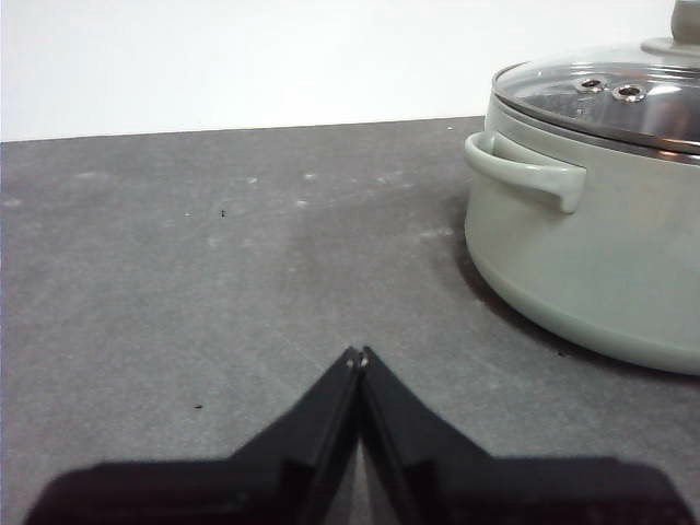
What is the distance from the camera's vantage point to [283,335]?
331 millimetres

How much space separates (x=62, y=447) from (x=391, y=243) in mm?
280

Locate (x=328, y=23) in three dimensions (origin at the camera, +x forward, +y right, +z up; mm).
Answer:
(696, -41, 335)

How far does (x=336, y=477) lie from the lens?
0.307 feet

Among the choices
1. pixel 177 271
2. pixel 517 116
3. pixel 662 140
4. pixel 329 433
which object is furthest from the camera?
pixel 177 271

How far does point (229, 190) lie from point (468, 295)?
0.29 m

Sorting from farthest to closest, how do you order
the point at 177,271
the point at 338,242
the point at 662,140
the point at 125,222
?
the point at 125,222, the point at 338,242, the point at 177,271, the point at 662,140

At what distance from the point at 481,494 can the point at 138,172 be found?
607 millimetres

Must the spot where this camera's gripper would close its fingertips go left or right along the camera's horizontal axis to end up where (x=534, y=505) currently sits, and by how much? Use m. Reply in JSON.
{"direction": "right", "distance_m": 0.018}

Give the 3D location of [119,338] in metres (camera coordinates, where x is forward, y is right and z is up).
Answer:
(0.327, -0.156, -0.049)

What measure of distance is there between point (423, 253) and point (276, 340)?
15.8cm

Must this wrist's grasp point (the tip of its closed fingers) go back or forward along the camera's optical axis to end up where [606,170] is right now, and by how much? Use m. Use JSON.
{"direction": "forward", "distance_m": 0.111}

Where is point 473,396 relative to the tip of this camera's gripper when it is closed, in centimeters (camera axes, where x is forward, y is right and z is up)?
(15.3, 6.6, -5.0)

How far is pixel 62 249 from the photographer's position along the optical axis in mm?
425

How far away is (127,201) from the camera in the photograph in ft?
1.67

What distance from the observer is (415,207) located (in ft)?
1.64

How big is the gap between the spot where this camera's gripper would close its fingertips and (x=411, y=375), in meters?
0.17

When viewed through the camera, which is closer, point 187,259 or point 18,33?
point 187,259

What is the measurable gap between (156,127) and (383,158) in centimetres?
34.0

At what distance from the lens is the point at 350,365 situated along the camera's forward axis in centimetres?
11.6

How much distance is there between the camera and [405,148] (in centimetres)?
65.5

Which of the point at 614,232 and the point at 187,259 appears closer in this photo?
the point at 614,232

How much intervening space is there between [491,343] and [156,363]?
0.695 ft

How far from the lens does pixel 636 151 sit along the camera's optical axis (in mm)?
234

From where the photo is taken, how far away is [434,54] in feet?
2.45

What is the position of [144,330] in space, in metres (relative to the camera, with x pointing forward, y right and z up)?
(0.333, -0.142, -0.045)

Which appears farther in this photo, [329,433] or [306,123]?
[306,123]
